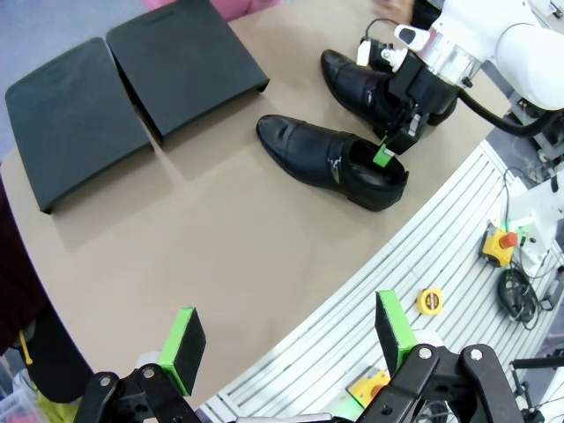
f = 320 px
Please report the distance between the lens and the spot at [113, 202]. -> Estimated at 485 mm.
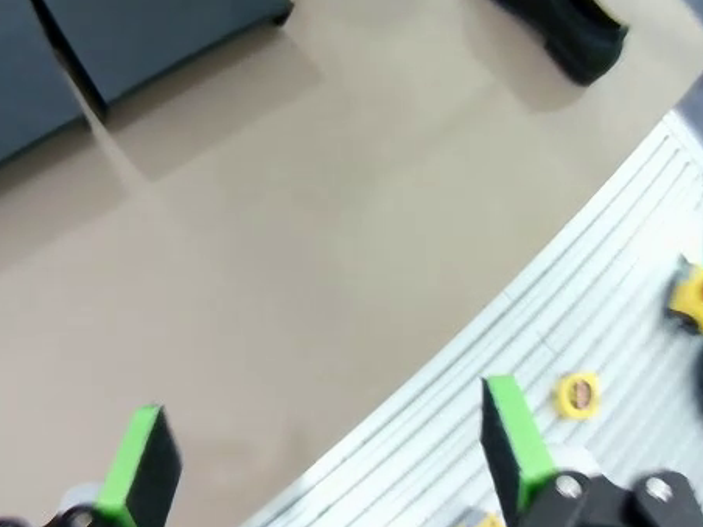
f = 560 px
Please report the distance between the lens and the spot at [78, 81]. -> Estimated at 505 mm.
